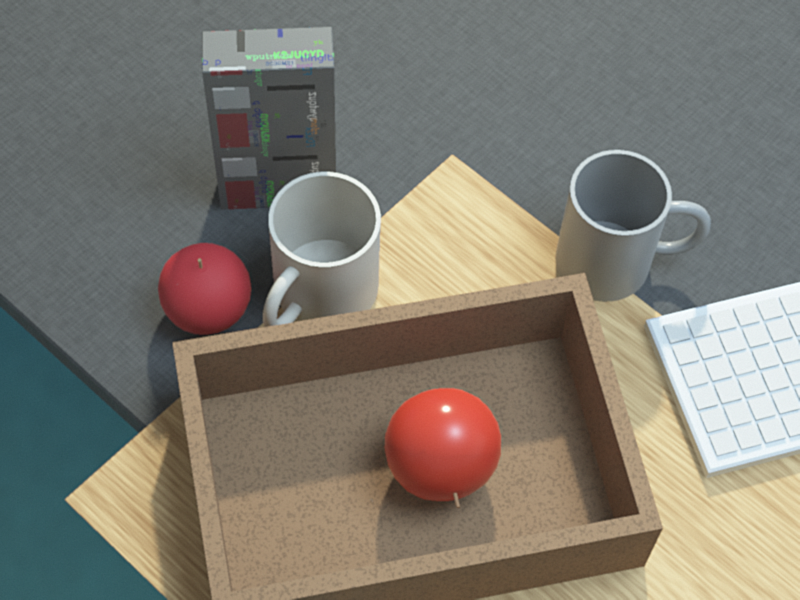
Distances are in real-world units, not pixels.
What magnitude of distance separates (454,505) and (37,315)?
35.1 centimetres

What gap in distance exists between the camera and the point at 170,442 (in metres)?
1.131

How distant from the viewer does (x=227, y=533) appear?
3.590 ft

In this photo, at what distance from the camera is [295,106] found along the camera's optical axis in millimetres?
1118

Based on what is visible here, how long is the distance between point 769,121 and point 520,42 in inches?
8.64

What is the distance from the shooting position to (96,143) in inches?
49.61

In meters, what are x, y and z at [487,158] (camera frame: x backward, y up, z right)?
(-1.263, 0.115, 0.071)

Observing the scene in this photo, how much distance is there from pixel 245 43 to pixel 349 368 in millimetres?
250

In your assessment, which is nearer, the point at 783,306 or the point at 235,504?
the point at 235,504

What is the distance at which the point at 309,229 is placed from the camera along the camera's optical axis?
3.923ft

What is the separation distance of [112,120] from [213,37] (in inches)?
8.33

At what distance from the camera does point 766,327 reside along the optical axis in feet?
3.850

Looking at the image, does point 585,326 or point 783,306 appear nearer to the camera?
point 585,326

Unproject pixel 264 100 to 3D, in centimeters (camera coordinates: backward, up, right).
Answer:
(-111.0, 14.3, -9.7)

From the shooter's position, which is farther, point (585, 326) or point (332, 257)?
point (332, 257)

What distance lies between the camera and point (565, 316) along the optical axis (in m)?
1.149

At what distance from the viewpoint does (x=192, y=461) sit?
1043 millimetres
